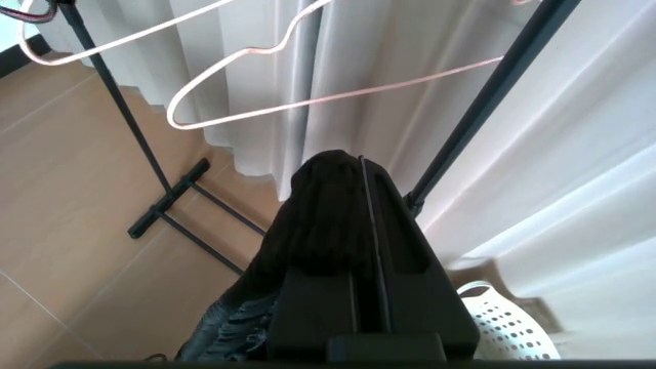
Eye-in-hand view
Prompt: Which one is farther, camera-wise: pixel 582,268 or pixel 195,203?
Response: pixel 195,203

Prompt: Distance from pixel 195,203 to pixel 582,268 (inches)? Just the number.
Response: 45.1

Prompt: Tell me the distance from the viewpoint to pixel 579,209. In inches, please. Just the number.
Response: 24.0

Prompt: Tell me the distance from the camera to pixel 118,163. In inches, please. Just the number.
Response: 48.4

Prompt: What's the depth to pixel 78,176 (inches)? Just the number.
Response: 46.4

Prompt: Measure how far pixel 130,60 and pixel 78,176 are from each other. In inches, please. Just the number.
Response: 18.1

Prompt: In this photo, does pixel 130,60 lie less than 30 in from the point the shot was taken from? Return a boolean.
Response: False

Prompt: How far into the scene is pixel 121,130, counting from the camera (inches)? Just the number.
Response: 51.0

